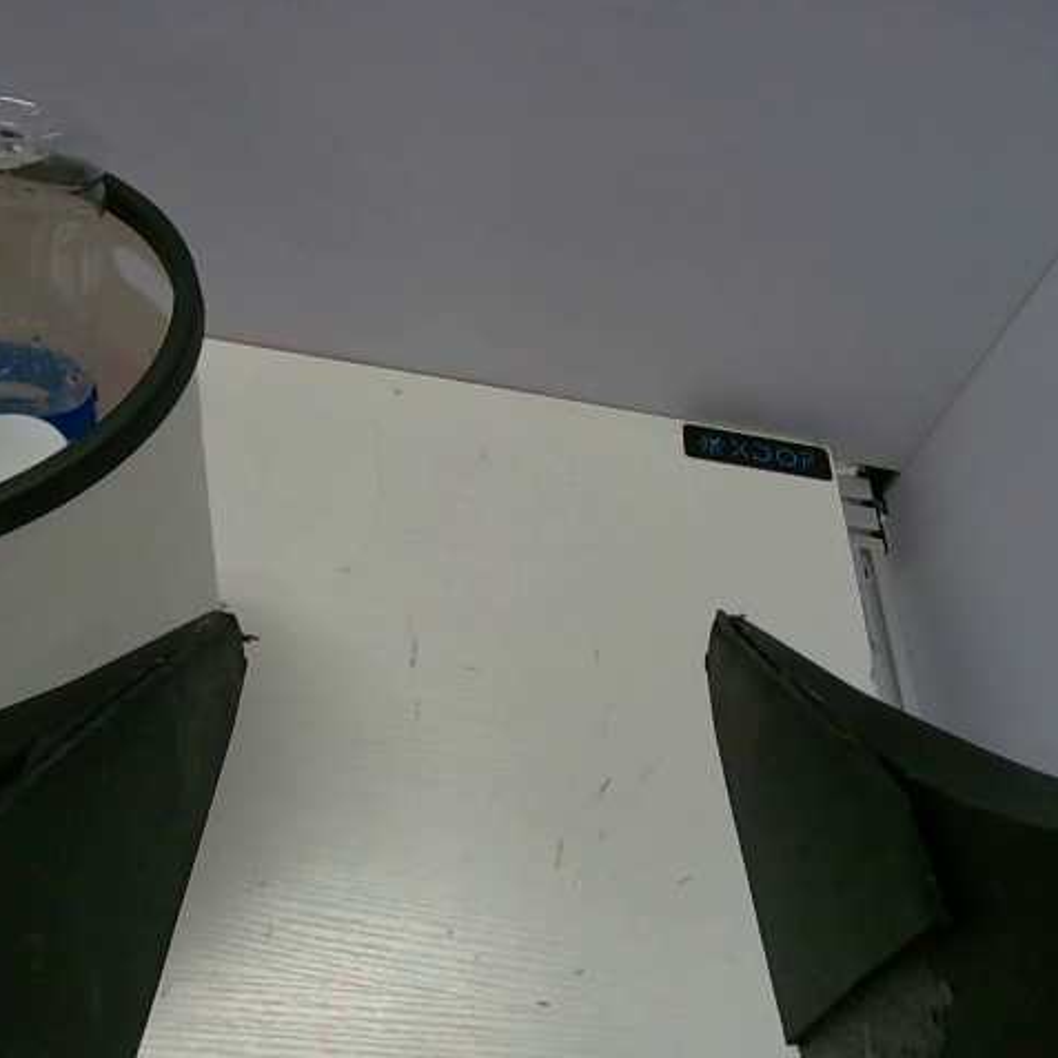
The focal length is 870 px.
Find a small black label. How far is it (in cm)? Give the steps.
Position in the image: (784, 458)
Edges: (684, 439), (830, 465)
Span in pixels = √((830 - 684)² + (465 - 439)²) = 148 px
Physical span ≈ 11.1 cm
Depth = focal length × physical span / span in pixels = 870 × 11.1 / 148 = 65.2 cm
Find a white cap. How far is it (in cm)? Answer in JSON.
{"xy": [1, 446], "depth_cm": 25.2}
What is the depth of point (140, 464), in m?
0.26
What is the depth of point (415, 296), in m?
0.58
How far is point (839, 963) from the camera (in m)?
0.09
